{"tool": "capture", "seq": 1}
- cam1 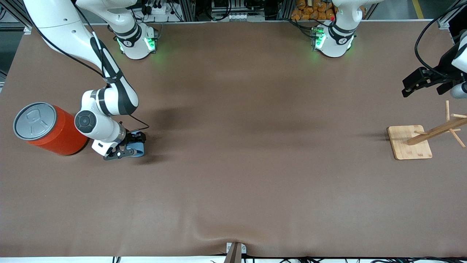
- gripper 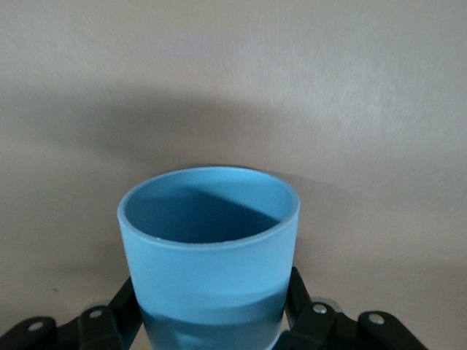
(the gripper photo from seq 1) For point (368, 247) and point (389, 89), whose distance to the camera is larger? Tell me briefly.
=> I think point (368, 247).
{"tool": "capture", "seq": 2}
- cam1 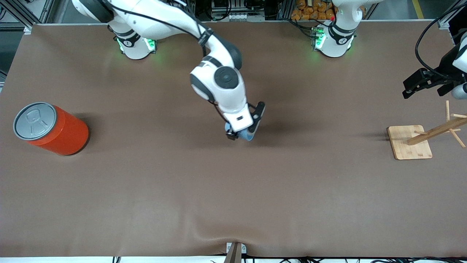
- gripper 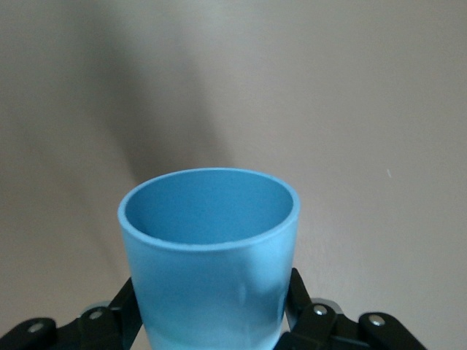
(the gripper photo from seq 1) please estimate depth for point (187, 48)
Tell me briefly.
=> The camera is 6 inches from point (187, 48).
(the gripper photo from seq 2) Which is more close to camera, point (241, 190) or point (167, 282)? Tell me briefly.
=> Point (167, 282), by the look of it.
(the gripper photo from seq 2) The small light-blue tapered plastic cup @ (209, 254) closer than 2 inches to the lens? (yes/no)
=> no
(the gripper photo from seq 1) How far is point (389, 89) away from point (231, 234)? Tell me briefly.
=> It comes to 5 inches.
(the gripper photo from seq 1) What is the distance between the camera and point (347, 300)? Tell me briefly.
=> It's about 7 inches away.
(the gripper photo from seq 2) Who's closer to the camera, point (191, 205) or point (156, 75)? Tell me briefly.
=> It's point (191, 205).
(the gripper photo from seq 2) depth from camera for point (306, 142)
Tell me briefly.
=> The depth is 11 inches.
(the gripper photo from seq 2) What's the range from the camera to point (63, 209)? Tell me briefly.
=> Around 11 inches.
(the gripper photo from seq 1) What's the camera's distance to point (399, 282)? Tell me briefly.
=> It's about 7 inches away.
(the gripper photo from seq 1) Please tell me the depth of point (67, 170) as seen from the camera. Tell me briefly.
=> Approximately 7 inches.
